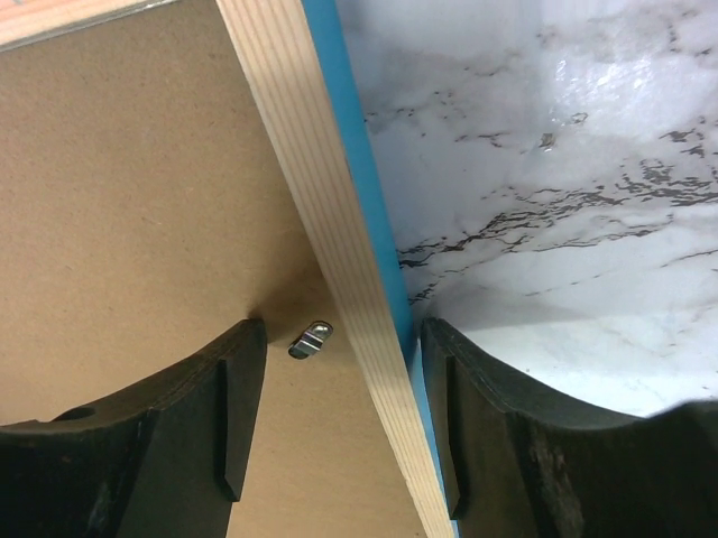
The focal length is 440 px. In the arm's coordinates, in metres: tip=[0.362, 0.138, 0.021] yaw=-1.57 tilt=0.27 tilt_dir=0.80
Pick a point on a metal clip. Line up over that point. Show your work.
Metal clip: pixel (318, 333)
Going straight down, the gripper lands at: (344, 329)
Offset right in the picture ≈ -0.008 m
Offset up in the picture ≈ 0.000 m
Picture right, in the arm's axes = (cos(yaw), sin(yaw)) = (cos(-1.57), sin(-1.57)) = (0.001, -1.000)
Picture up, in the arm's axes = (-sin(yaw), cos(yaw)) = (1.000, 0.001)
Move = offset right × picture right + offset up × picture up = -0.008 × (0.001, -1.000) + 0.000 × (1.000, 0.001) = (0.000, 0.008) m
Target = tip + move = (0.362, 0.138) + (0.000, 0.008) = (0.362, 0.146) m
Distance to move = √(0.000² + 0.008²) = 0.008 m
Lined up before moving (within 0.02 m)? 0.008 < 0.02, so yes
